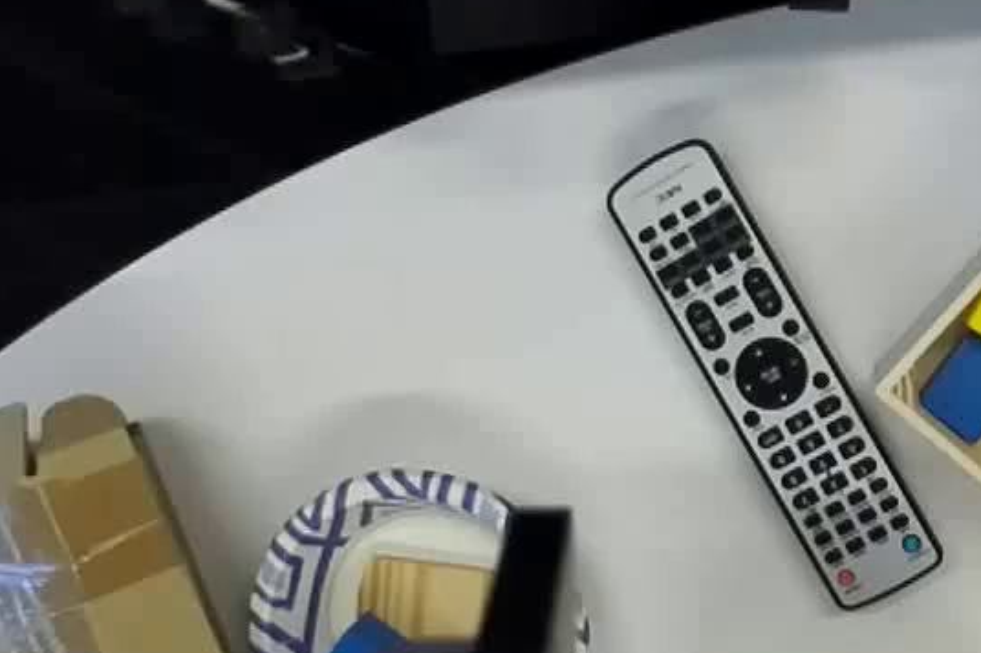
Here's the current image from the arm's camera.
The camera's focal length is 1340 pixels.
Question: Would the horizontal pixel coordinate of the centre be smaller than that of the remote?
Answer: Yes

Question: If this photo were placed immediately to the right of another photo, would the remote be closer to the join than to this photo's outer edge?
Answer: No

